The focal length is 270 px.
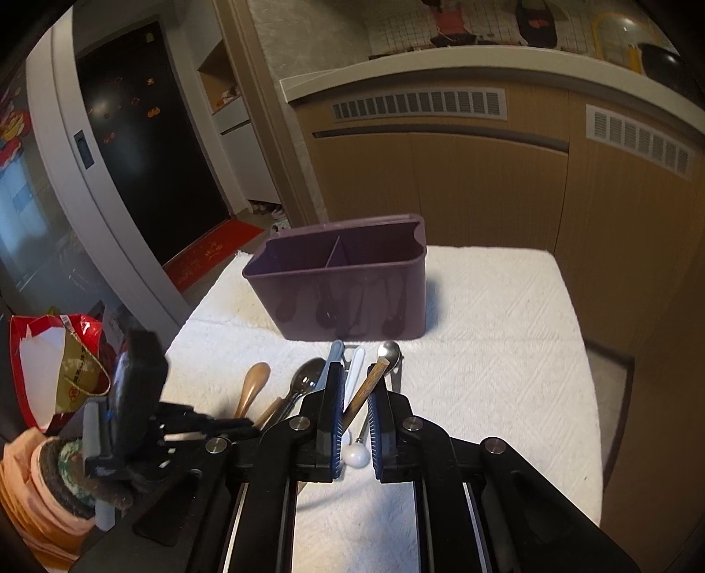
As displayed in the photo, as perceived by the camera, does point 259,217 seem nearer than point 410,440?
No

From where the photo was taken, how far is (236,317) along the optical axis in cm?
39.1

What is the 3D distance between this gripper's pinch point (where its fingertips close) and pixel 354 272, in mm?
122

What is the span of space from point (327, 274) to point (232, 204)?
2.309 m

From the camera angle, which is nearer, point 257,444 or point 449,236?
point 257,444

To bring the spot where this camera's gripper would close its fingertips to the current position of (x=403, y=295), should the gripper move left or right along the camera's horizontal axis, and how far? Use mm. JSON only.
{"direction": "right", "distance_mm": 45}

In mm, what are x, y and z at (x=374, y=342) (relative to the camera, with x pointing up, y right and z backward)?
(-49, 23, -303)

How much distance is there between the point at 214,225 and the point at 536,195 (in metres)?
2.410

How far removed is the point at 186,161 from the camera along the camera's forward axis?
1732 mm

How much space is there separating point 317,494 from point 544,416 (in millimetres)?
219

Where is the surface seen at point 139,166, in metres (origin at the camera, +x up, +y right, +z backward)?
(1.049, -1.697, -1.462)

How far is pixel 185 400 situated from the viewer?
0.294 m

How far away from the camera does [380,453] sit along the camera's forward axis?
72mm

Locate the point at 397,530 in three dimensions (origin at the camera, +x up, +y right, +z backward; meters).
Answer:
(-0.185, 0.035, -0.157)

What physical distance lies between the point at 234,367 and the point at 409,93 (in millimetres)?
748

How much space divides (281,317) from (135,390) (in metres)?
0.193

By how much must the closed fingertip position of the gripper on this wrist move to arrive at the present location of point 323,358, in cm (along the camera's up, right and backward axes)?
(-3.1, -3.5, -17.3)

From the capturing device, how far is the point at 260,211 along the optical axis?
2118 millimetres

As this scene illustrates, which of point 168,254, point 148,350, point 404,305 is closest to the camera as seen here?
point 148,350

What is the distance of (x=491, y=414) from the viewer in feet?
0.688

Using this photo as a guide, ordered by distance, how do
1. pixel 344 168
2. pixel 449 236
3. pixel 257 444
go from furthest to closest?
pixel 344 168 > pixel 449 236 > pixel 257 444

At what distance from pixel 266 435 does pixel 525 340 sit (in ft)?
0.905

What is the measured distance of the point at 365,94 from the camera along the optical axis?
646 millimetres

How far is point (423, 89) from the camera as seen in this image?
530mm

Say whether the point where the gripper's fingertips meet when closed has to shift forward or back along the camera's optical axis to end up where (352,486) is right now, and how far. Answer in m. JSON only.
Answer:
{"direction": "forward", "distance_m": 0.065}

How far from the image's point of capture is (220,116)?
60.40 inches

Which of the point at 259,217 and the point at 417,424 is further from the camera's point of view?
the point at 259,217
